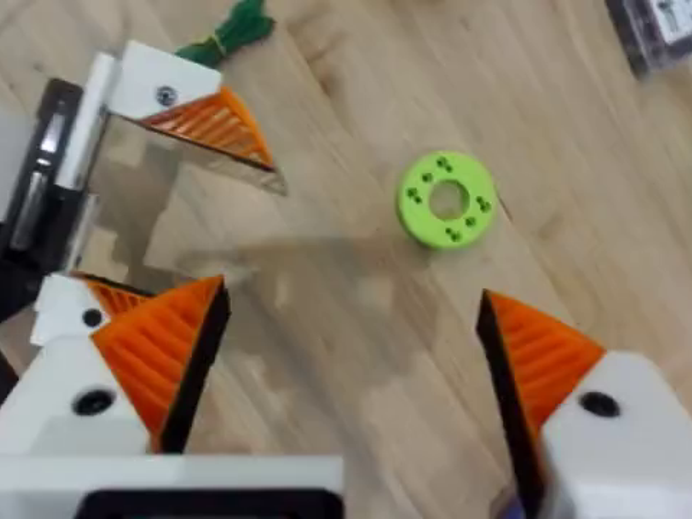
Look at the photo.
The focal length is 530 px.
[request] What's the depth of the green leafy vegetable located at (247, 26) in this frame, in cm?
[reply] 44.4
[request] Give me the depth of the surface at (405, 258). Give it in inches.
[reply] 19.4
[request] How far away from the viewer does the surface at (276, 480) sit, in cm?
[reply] 12.6
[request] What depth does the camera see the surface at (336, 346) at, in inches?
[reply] 19.3
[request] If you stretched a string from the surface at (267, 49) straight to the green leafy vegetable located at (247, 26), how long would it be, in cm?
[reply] 2.8
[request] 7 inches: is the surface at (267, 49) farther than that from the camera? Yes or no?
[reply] yes
